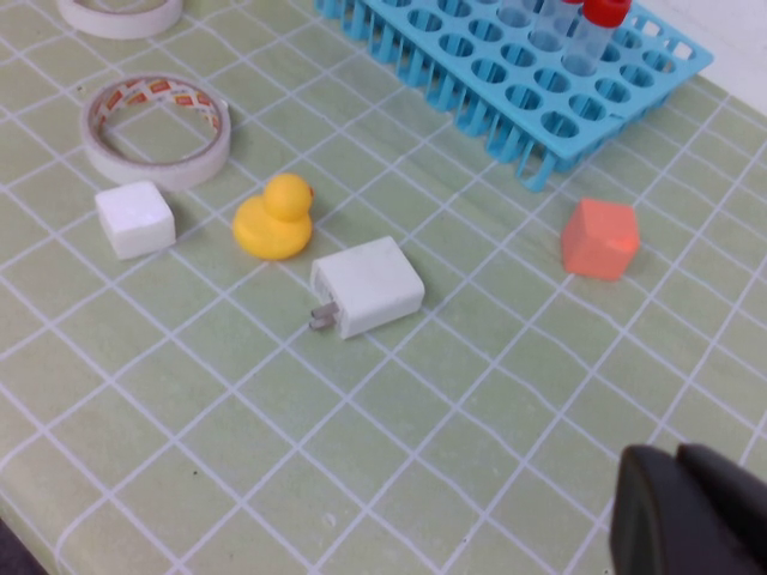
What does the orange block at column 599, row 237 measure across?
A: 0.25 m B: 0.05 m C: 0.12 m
B
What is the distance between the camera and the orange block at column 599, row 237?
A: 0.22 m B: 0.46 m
B
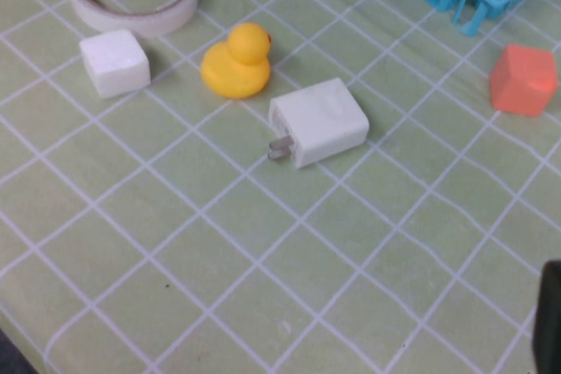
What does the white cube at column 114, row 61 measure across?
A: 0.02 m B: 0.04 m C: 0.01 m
B
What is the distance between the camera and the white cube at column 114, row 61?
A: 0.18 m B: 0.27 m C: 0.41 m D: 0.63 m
C
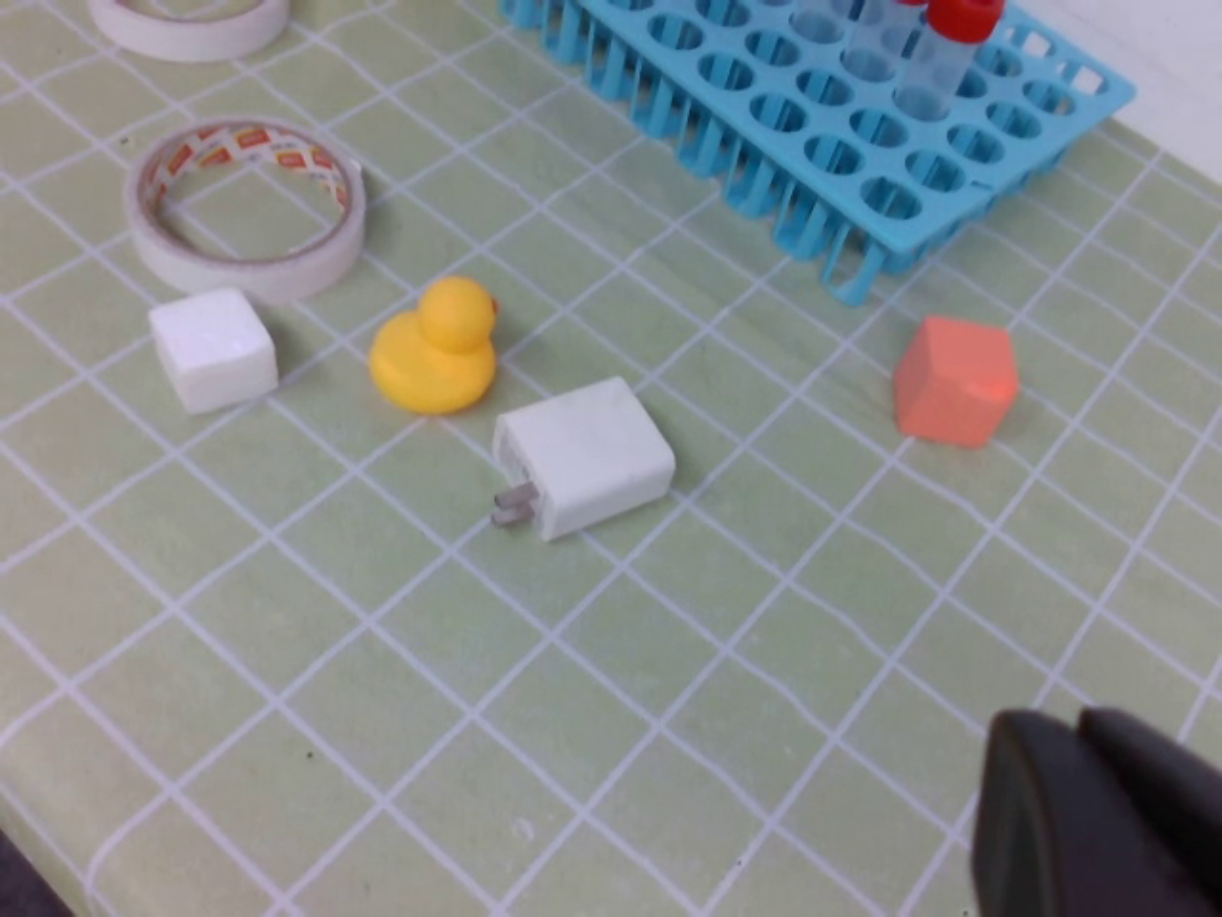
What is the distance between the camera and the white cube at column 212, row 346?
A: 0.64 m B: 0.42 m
B
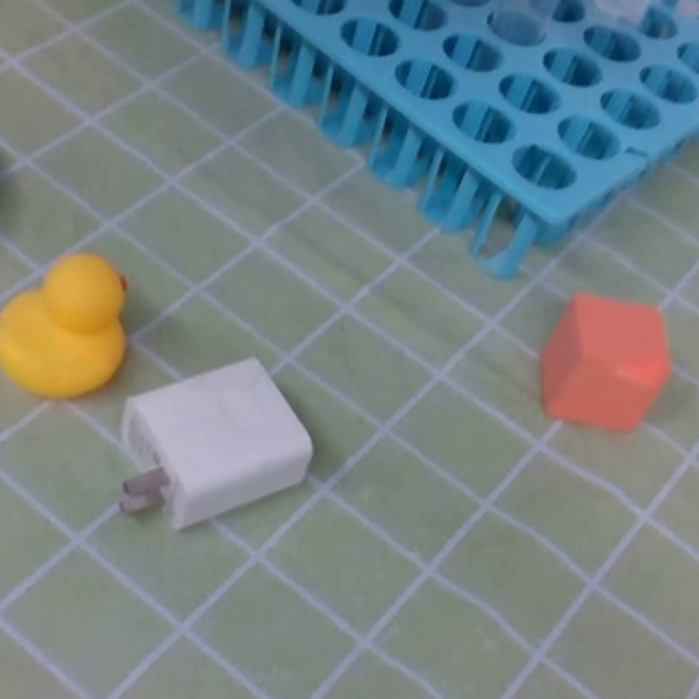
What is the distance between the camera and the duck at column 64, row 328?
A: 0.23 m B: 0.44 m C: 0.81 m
B
